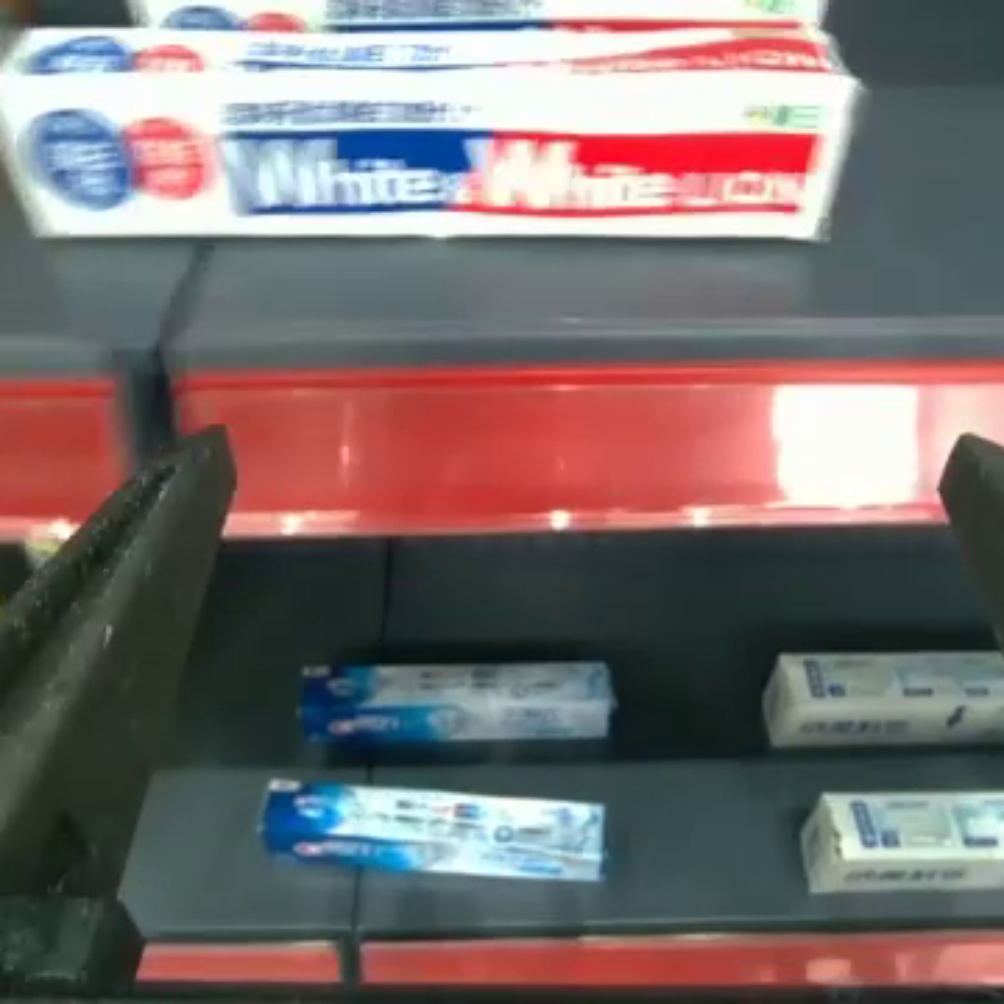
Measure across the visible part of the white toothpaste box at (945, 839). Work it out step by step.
Actual span ≈ 5.9 cm
Edges: (945, 793), (945, 891)
Span in the image = 891 - 793 = 98 px
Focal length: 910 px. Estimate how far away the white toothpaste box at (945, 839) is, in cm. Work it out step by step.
Distance = focal length · actual span / span in the image = 910 · 5.9 / 98 = 54.8 cm
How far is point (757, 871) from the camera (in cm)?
57.1
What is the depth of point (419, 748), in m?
0.62
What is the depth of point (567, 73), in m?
0.23
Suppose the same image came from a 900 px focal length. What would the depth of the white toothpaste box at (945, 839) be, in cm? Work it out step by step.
Distance = focal length · actual span / span in the image = 900 · 5.9 / 98 = 54.2 cm
